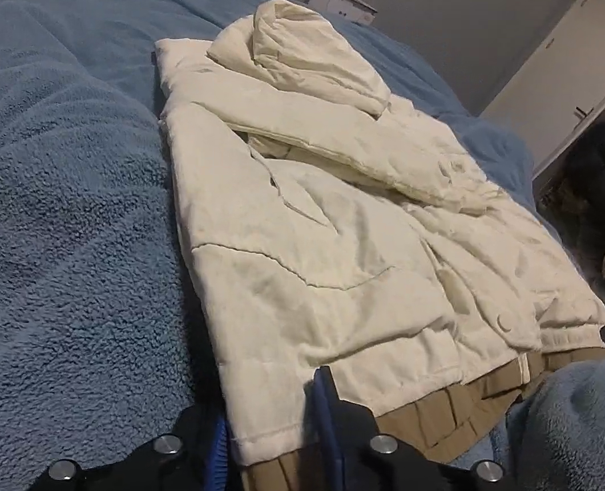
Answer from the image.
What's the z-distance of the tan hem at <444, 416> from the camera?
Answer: The camera is 14.0 cm from the tan hem at <444, 416>.
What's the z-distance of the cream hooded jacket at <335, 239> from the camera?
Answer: The camera is 17.7 cm from the cream hooded jacket at <335, 239>.
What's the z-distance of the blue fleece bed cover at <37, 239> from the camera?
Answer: The camera is 10.3 cm from the blue fleece bed cover at <37, 239>.
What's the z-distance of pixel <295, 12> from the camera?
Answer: The camera is 46.2 cm from pixel <295, 12>.
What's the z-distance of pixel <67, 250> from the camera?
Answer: The camera is 10.3 cm from pixel <67, 250>.
